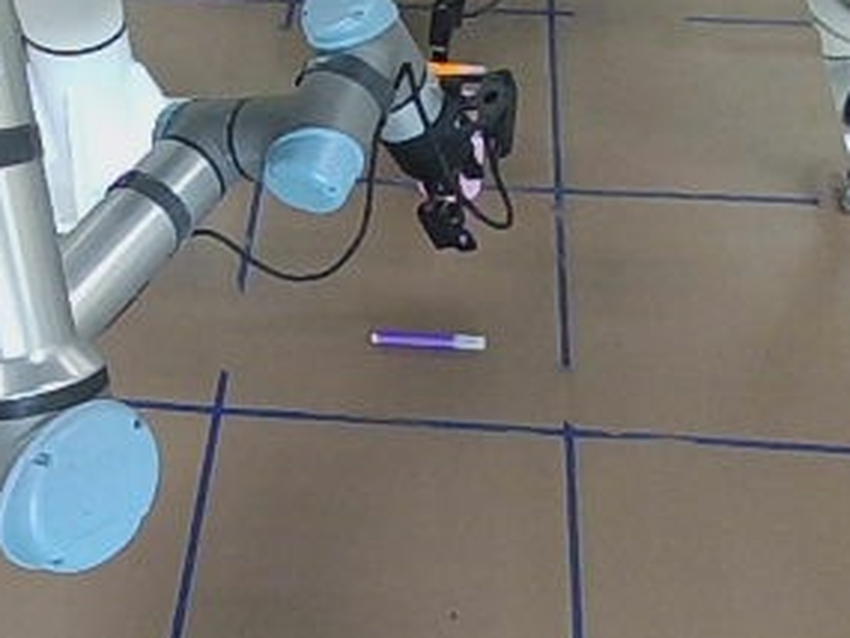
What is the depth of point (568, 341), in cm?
131.6
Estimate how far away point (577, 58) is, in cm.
163.7
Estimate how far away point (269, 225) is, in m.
1.43
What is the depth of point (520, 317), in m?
1.34
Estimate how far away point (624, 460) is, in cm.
121.9
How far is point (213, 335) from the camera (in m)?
1.32
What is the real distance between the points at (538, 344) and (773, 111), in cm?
58.0
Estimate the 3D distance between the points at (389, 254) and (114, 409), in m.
0.75
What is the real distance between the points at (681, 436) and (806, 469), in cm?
13.9
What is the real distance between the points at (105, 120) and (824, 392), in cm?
92.8
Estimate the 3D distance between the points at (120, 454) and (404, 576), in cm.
47.6
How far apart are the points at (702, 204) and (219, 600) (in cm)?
83.5
